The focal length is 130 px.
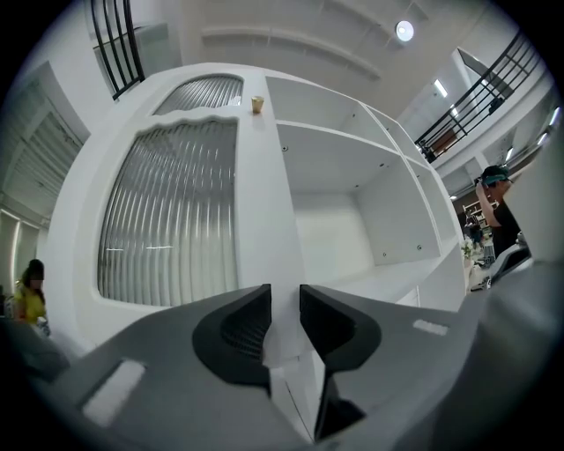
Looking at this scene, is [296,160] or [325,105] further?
[325,105]

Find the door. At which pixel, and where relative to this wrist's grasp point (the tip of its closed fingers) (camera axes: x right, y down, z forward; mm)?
[256, 203], offset (-35, -74, 15)

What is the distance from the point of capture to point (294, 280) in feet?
0.356

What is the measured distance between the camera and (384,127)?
0.475 meters

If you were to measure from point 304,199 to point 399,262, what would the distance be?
0.376 metres

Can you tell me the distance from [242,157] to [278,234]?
95mm

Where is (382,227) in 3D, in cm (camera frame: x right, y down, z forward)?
(33.7, 1.2, 39.7)

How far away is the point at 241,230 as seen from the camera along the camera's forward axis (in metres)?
0.116

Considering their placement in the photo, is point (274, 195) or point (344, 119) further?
point (344, 119)

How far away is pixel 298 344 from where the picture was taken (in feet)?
0.310

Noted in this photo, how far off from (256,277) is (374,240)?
18.92 inches

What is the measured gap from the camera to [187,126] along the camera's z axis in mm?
151

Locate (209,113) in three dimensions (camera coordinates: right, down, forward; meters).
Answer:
(-0.117, -0.175, 0.157)

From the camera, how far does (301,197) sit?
436mm

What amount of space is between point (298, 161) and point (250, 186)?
212 mm

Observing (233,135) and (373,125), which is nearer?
(233,135)

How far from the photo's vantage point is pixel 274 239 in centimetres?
11.8

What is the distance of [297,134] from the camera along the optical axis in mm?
223
